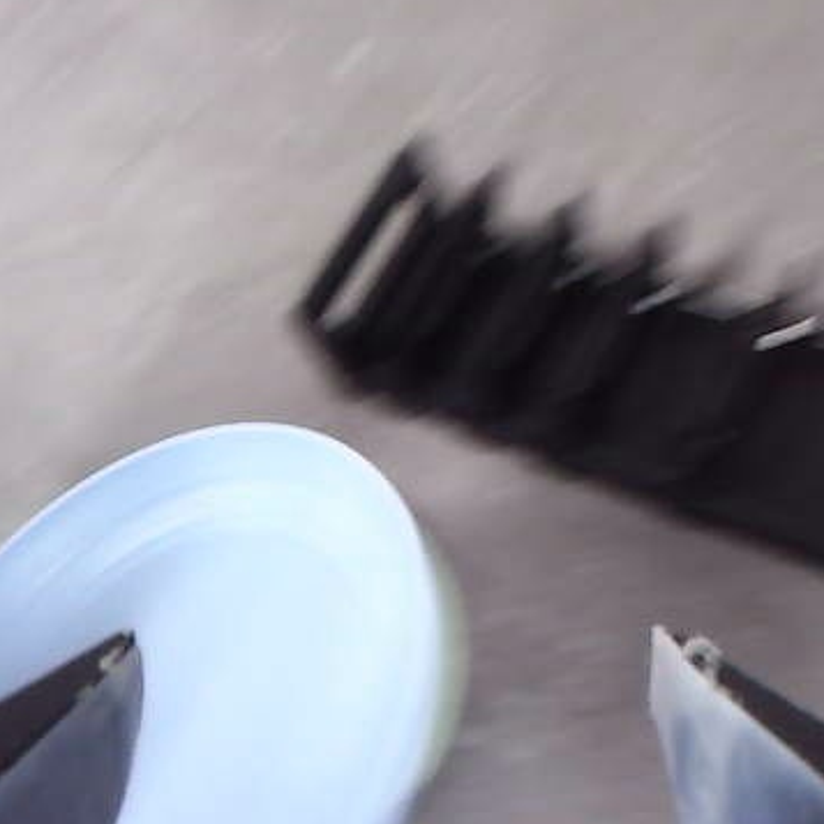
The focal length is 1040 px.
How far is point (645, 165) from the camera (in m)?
0.591
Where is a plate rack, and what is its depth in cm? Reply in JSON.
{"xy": [702, 418], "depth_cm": 48.5}
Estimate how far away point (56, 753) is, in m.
0.101
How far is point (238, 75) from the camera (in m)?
0.717
